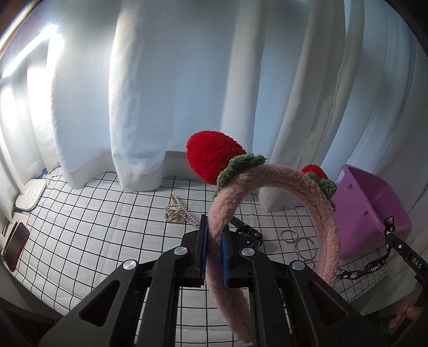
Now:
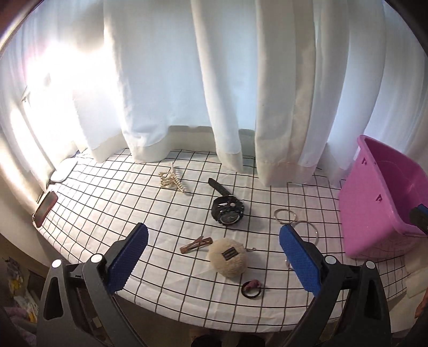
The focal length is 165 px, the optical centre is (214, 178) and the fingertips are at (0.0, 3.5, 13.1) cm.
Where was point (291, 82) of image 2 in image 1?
[309, 125]
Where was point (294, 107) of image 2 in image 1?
[305, 146]
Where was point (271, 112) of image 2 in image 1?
[287, 149]
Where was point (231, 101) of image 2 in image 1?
[253, 135]
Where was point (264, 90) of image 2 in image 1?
[289, 130]
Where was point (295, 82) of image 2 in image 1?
[311, 126]
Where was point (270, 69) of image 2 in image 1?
[298, 114]
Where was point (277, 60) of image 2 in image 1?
[305, 106]
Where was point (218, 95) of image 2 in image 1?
[247, 129]
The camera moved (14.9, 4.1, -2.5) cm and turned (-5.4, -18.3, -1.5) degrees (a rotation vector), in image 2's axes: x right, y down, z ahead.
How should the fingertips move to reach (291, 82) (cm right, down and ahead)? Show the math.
Same point in image 1: (309, 125)
Lens distortion: too large to triangulate
Depth by eye: about 23.0 cm
Right of the camera: about 13.7 cm
Down from the camera: about -16.9 cm
Offset = (right, down, depth) - fingertips = (13.7, -16.9, 23.0) - (0.0, 3.5, 13.1) = (13.7, -20.4, 9.9) cm
Is that point where the fingertips would close? no
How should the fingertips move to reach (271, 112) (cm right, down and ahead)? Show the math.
Same point in image 1: (287, 149)
Lens distortion: noticeable, but triangulation still works here
With the camera's turn undone = (287, 149) rotated by (5.4, 18.3, 1.5) degrees = (368, 127)
Shift in x = 368 - 271 = 97 px
Pixels from centre = 368 - 214 = 154 px
Depth = (focal length * move right - pixels from centre * move ahead) / shift = (165 * 14.9 - 154 * (-2.5)) / 97 = (2458.5 - (-385)) / 97 = 2843.5 / 97 = 29.3 cm
Right of the camera: about 11.4 cm
Down from the camera: about -13.0 cm
Offset = (right, down, depth) - fingertips = (11.4, -13.0, 29.3) - (0.0, 3.5, 13.1) = (11.4, -16.5, 16.2) cm
Is that point where the fingertips would close? no
